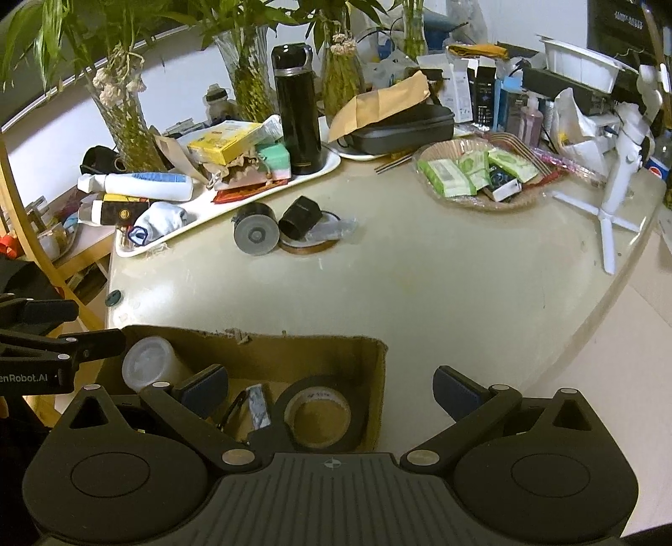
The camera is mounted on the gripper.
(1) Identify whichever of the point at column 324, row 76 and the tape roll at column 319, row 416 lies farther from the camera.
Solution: point at column 324, row 76
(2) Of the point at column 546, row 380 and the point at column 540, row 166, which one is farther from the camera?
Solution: point at column 540, row 166
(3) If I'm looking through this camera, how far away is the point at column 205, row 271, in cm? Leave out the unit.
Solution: 39.6
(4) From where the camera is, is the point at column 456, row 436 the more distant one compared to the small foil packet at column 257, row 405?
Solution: no
